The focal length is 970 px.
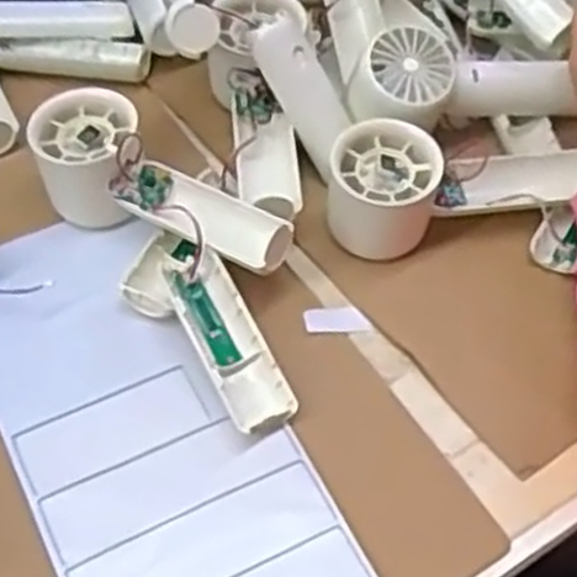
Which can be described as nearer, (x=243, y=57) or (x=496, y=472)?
(x=496, y=472)

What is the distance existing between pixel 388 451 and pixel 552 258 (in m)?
0.15

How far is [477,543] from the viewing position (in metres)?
0.45

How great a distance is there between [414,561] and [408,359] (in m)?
0.11

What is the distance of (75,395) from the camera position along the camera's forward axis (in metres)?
0.48

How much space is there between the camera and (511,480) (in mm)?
464

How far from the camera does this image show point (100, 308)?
50.7 cm

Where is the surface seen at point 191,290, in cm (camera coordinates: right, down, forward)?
(-4.9, 0.1, 49.0)

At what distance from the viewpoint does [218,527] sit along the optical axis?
448mm

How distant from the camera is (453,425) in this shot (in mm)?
482

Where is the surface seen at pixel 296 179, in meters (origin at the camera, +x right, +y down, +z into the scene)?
(0.004, -0.059, 0.532)

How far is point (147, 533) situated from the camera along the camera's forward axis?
0.45m

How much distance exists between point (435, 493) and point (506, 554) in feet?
0.14

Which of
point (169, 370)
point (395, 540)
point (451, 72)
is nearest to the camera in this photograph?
point (395, 540)

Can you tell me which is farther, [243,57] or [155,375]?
[243,57]

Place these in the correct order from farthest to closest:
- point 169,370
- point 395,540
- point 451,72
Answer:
1. point 451,72
2. point 169,370
3. point 395,540

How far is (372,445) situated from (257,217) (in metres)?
0.13

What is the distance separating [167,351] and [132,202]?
83mm

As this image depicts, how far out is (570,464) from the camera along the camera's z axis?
46.8cm

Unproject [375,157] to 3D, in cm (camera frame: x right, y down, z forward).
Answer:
(4.6, -6.9, 51.7)

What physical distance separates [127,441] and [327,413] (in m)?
0.10

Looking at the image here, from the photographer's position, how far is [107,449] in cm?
46.7
